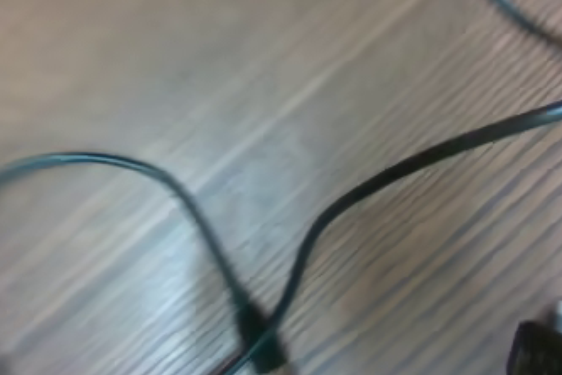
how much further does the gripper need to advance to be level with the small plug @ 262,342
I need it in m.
Roughly 0.103 m
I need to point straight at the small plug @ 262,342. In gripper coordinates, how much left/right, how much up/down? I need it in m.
Right by 0.007 m and down by 0.099 m
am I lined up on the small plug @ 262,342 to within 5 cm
No
